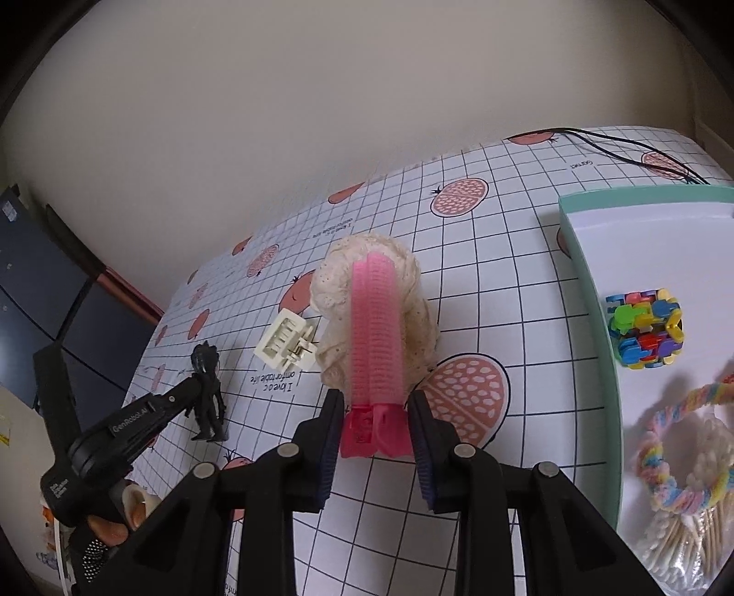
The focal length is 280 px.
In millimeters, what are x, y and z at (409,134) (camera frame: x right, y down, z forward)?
(57, -286, 354)

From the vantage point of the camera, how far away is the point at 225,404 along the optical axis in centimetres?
27.3

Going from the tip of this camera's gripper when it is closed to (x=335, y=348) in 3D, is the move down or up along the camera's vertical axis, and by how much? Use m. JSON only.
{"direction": "up", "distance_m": 0.020}

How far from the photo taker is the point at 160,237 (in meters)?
0.723

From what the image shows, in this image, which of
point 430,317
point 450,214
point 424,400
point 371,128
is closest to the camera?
point 424,400

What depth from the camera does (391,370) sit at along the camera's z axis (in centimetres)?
13.5

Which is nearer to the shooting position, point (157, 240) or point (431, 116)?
point (431, 116)

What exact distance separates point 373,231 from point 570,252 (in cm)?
20.8

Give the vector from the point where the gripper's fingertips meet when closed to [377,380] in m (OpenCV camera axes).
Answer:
(0.001, -0.010, 0.001)

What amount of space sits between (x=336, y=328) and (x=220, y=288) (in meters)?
0.409

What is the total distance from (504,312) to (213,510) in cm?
18.2

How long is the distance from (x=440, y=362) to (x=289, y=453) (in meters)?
0.123

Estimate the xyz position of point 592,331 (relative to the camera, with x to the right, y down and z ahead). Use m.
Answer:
(0.130, 0.005, 0.130)

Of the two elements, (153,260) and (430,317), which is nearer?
(430,317)

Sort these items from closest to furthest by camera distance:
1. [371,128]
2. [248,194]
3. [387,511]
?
1. [387,511]
2. [371,128]
3. [248,194]

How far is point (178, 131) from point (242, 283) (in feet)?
1.303

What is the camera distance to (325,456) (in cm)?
7.9

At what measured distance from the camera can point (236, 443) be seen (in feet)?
0.757

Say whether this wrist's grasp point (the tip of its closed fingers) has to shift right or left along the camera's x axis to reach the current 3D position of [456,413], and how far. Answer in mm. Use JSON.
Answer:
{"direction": "right", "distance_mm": 47}

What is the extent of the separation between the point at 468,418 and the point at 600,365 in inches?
3.23

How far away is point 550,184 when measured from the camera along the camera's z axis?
207 millimetres

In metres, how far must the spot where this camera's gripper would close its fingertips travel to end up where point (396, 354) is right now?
0.026

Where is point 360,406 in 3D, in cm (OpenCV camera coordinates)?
(-0.5, 3.7, 12.4)

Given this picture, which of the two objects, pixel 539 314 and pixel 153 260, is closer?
pixel 539 314

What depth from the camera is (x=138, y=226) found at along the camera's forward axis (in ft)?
2.266

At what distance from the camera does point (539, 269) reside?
0.564 ft

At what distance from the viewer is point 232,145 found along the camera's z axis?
1.363 feet
